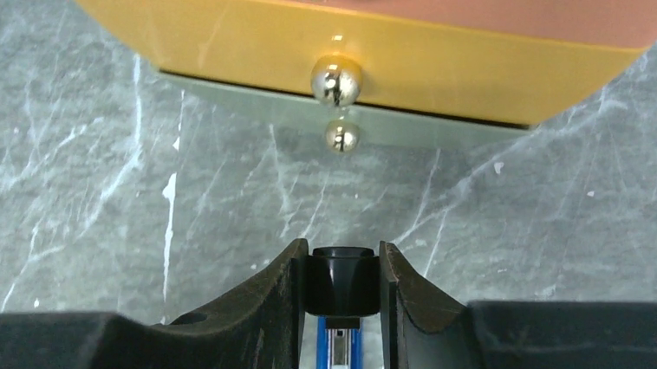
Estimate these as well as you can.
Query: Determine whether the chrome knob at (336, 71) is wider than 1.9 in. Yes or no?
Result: No.
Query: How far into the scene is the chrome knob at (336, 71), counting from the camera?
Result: 15.8 cm.
